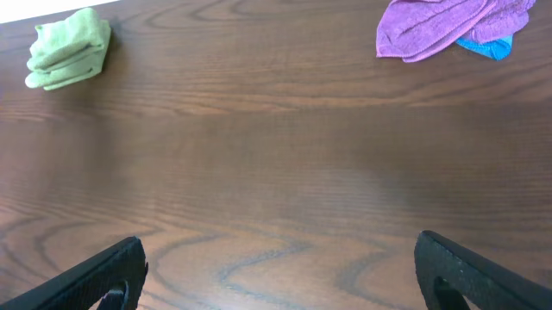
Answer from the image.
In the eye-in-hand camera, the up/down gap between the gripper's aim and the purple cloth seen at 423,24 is 7.5 centimetres up.
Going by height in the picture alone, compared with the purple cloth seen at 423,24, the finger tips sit lower.
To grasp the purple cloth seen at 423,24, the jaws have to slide right.
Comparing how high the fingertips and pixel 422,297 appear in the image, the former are higher.
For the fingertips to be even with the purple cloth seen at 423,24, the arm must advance 32.6 centimetres.
